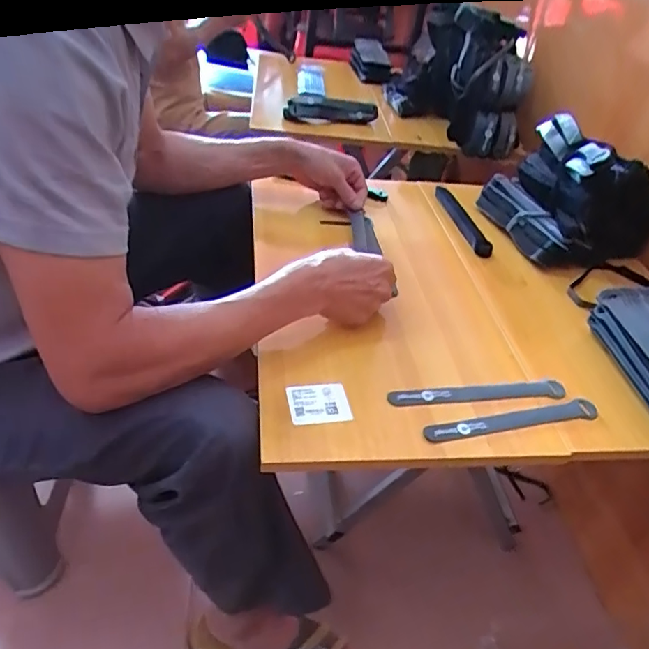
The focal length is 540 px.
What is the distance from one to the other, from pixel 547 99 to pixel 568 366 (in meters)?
0.802

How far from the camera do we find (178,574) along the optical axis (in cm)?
125.2

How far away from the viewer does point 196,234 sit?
39.06 inches

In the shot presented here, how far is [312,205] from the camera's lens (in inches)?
35.82

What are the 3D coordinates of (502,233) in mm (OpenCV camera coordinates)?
(276, -141, 841)

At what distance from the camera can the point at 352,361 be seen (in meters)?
0.616

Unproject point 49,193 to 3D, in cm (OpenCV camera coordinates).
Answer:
(-20.7, -9.8, 40.9)

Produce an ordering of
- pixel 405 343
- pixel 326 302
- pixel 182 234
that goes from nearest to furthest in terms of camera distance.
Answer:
pixel 326 302 < pixel 405 343 < pixel 182 234

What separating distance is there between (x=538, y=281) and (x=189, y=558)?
1.906 ft

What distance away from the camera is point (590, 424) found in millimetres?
566

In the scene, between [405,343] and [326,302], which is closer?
[326,302]

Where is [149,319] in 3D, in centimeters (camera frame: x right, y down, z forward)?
(-15.4, -0.5, 48.0)

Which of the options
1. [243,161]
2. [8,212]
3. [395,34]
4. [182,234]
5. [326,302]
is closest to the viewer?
[8,212]

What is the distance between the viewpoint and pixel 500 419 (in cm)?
55.7

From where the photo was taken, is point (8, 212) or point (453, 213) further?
point (453, 213)

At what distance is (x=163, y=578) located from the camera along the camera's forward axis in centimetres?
124.3

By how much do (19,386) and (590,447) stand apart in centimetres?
57.5

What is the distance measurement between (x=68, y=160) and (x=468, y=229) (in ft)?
2.004

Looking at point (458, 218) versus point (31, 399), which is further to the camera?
point (458, 218)

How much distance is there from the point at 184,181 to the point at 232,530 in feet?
1.692

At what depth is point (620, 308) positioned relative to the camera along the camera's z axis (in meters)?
0.643

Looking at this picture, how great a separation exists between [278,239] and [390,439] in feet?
1.640

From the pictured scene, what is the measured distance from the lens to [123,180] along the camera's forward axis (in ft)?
1.497
